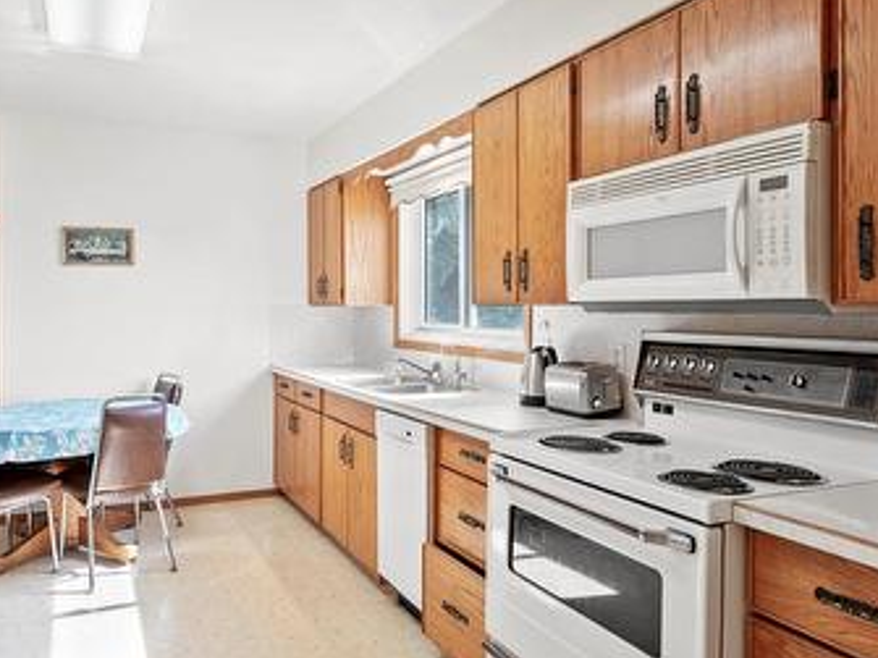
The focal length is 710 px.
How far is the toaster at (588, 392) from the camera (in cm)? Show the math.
Edge pixels: (543, 389), (624, 389)
Physical size ≈ 27.5 cm
Size in the image = 624 − 543 = 81 px
Distance = focal length × physical size / size in the image = 710 × 27.5 / 81 = 241.0 cm
